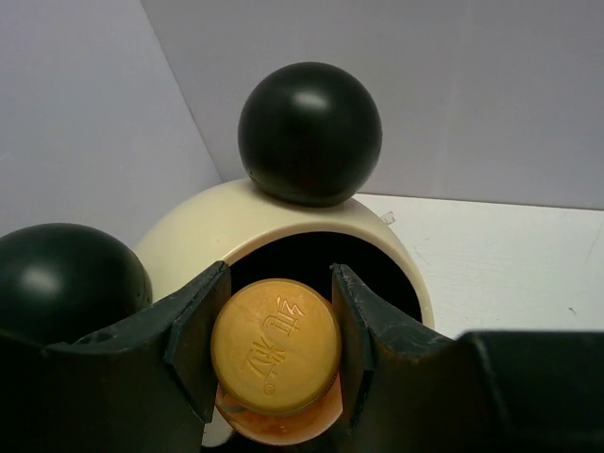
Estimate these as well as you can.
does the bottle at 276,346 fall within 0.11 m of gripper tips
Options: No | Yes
Yes
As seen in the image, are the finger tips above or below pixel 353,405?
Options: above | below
above
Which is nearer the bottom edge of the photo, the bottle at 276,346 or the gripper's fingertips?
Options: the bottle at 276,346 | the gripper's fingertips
the bottle at 276,346
